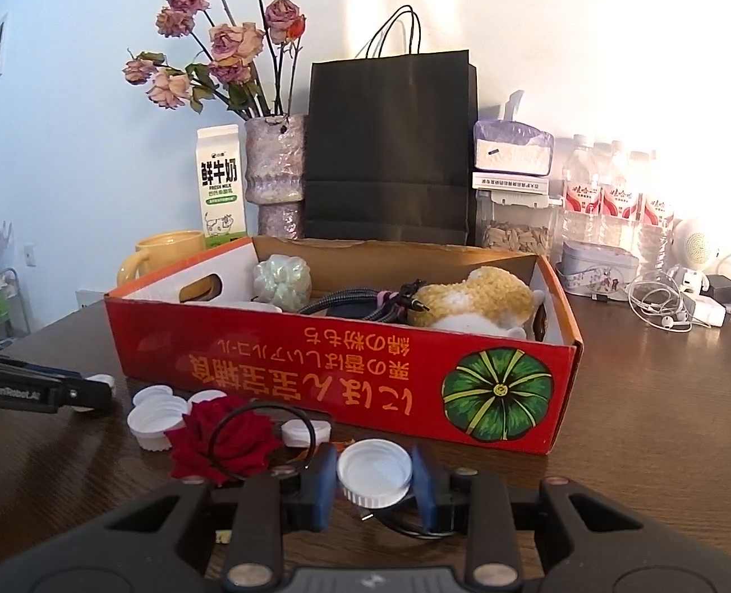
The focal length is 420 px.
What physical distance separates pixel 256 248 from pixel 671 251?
1.980 ft

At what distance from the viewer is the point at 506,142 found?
1.623 feet

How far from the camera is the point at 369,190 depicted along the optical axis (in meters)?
0.612

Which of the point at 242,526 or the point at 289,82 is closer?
the point at 242,526

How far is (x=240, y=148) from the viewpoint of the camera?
664mm

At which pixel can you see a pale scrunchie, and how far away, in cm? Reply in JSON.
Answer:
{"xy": [281, 281], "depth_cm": 42.4}

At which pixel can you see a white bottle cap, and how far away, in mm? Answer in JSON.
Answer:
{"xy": [374, 473], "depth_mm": 118}

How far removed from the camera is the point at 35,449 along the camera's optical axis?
8.08 inches

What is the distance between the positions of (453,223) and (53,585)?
0.579 metres

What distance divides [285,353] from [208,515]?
16.3cm

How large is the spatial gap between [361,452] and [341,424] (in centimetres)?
12.3

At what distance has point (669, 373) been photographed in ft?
0.987

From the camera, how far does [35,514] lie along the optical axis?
0.153 metres

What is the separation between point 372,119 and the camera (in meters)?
0.582

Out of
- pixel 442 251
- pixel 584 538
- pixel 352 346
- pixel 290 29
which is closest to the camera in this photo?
pixel 584 538

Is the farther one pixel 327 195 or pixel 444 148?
pixel 327 195

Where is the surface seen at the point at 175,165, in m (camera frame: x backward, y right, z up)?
(-0.867, -0.434, 0.316)

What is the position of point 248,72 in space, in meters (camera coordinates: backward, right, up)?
(-0.557, -0.177, 0.349)

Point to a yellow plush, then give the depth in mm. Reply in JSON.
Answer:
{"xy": [474, 300], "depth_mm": 294}

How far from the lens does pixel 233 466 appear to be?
0.182 metres
